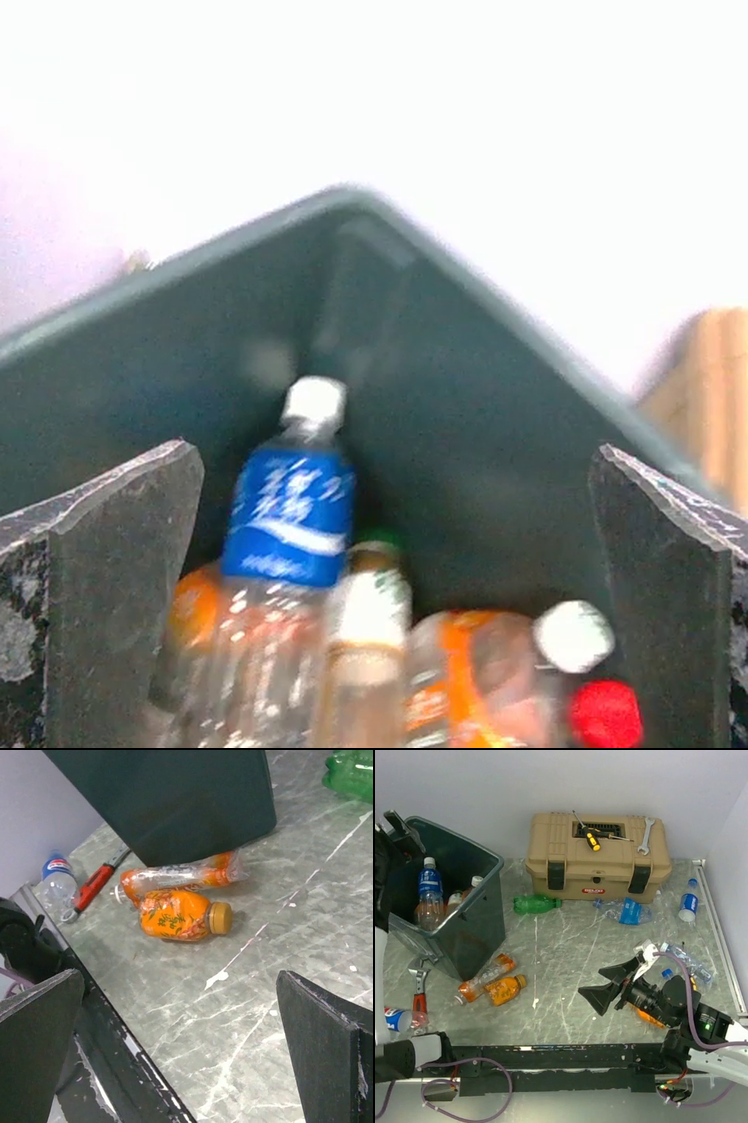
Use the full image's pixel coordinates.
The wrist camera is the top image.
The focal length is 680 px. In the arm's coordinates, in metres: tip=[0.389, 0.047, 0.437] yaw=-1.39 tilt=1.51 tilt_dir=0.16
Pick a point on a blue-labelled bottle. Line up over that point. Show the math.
Blue-labelled bottle: at (286, 514)
Spot straight below the gripper: (270, 679)
Error right in the picture ~ -0.006 m (measured parallel to the ground, though from here the point appears right of the landing spot)
Error up in the picture ~ 0.073 m
Picture right, in the arm's axes = (cos(yaw), sin(yaw)) = (cos(-1.39), sin(-1.39)) = (0.180, -0.984)
Picture up, in the arm's axes = (-sin(yaw), cos(yaw)) = (0.984, 0.180)
Move = error right * picture right + error up * picture up = -0.006 * (0.180, -0.984) + 0.073 * (0.984, 0.180) = (0.071, 0.019) m
Goal = tip + move = (0.389, 0.047) + (0.071, 0.019) = (0.460, 0.066) m
Length of the move = sqrt(0.071**2 + 0.019**2) = 0.073 m
Lined up to begin with (within 0.02 m)? 0.073 >= 0.02, so no
